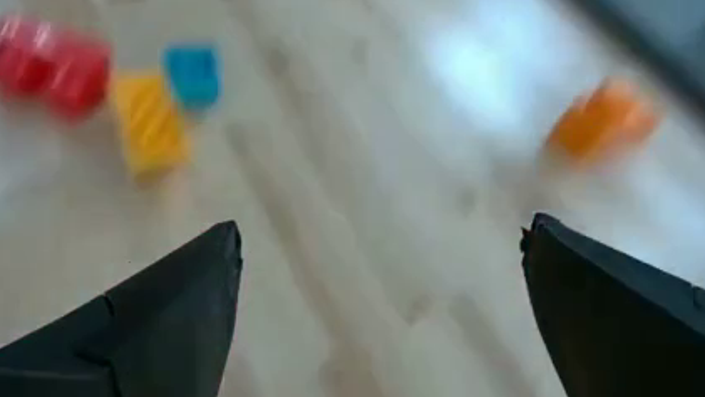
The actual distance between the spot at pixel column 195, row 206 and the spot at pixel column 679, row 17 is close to 2.64 meters.
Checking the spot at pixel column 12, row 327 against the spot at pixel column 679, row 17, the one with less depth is the spot at pixel column 12, row 327.
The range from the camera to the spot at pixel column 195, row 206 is 0.31 meters.
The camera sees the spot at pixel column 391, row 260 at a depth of 0.32 meters.
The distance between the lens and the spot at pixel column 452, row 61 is 0.44 meters.
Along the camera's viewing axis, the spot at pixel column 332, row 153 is 0.35 meters out.
